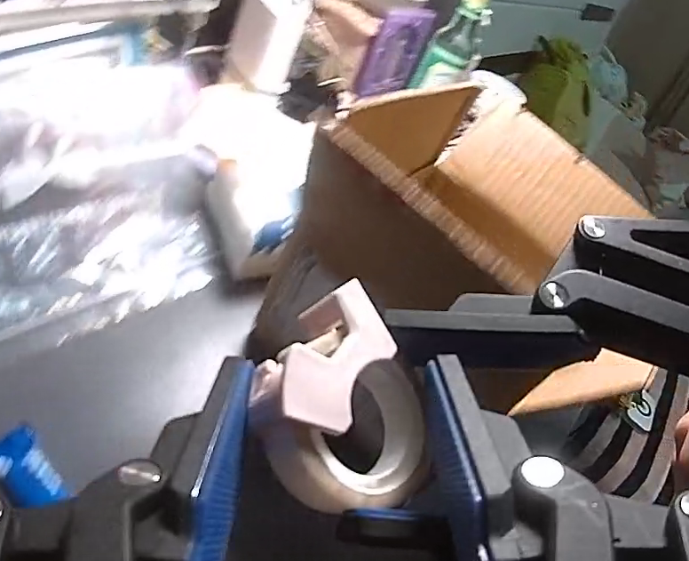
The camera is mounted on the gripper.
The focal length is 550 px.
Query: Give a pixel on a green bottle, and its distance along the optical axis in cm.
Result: column 467, row 28, 50.6cm
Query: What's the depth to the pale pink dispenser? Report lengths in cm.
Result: 12.0cm
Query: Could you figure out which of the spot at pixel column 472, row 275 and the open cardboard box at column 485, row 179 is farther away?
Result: the open cardboard box at column 485, row 179
